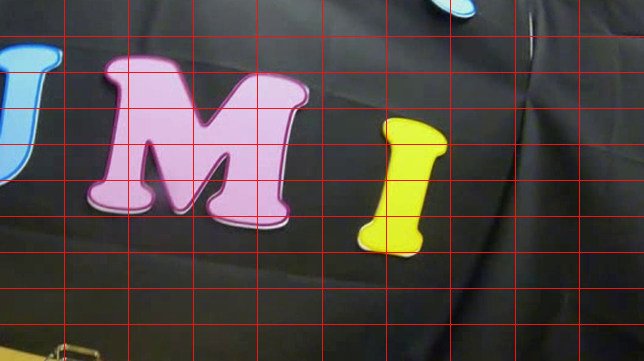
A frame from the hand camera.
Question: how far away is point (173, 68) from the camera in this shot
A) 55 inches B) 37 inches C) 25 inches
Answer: C

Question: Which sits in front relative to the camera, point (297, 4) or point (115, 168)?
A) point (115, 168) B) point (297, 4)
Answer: A

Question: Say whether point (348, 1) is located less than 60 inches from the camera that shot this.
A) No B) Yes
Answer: B

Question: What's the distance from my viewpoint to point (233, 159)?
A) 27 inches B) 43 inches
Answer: A

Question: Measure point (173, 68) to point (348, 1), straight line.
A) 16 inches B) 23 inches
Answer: A

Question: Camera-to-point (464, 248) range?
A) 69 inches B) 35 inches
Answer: B

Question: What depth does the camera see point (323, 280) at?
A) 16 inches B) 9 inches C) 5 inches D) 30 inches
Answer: D

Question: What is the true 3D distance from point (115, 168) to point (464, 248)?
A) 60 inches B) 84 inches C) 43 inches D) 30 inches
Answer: D

